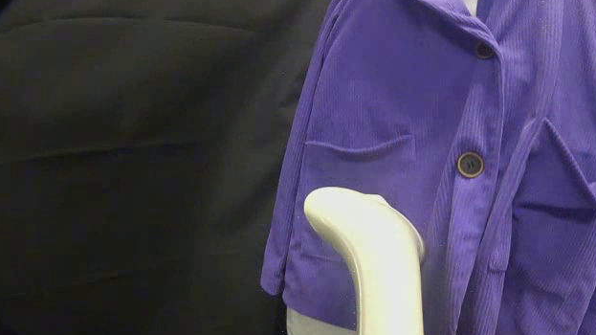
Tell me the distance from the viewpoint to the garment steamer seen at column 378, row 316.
approx. 0.110 m
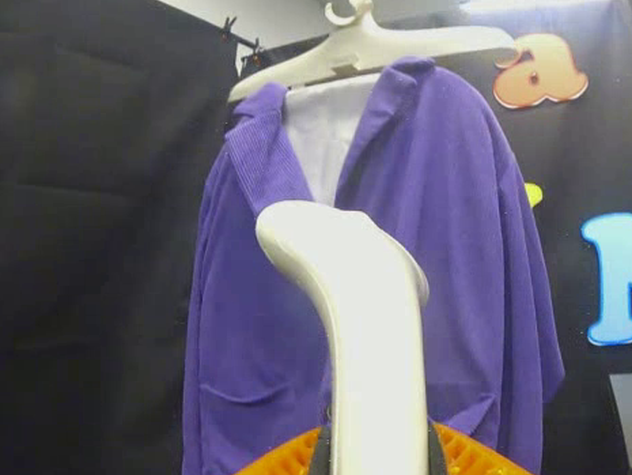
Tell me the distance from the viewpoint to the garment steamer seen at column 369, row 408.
approx. 0.116 m
